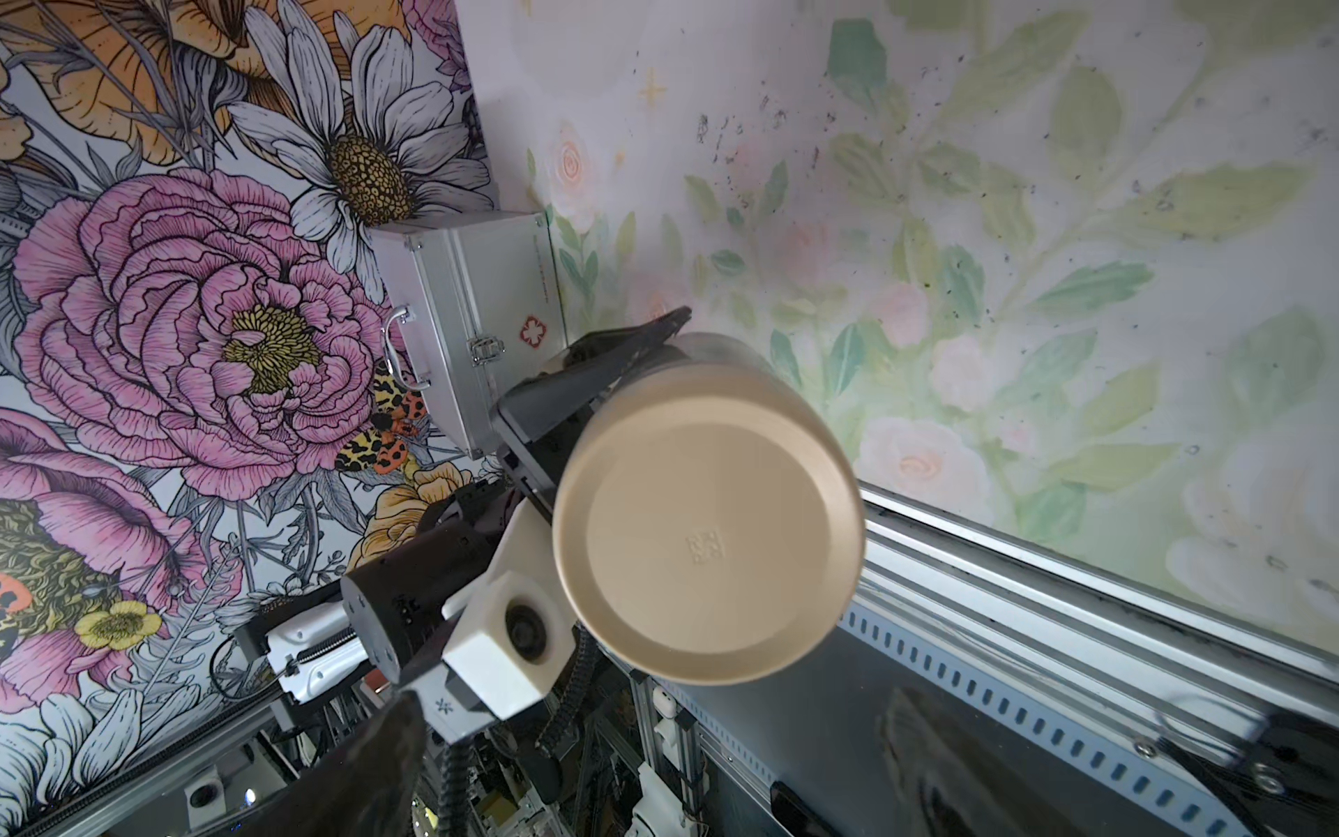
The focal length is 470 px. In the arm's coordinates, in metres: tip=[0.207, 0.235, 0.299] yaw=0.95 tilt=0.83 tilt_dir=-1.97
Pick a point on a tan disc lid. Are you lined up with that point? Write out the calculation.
Tan disc lid: pixel (708, 515)
Going straight down, the gripper lands at: (767, 597)
Offset right in the image ≈ -0.016 m
Offset up in the image ≈ 0.018 m
Image right, in the arm's axes = (cos(yaw), sin(yaw)) = (cos(0.95), sin(0.95)) = (0.582, 0.813)
Image up, in the arm's axes = (-sin(yaw), cos(yaw)) = (-0.813, 0.582)
Move = offset right × image right + offset up × image up = -0.016 × (0.582, 0.813) + 0.018 × (-0.813, 0.582) = (-0.024, -0.003) m
Goal = tip + move = (0.207, 0.235) + (-0.024, -0.003) = (0.183, 0.232) m
Distance to move = √((-0.024)² + (-0.003)²) = 0.024 m
Lined up (within 0.02 m)? 0.024 ≥ 0.02, so no
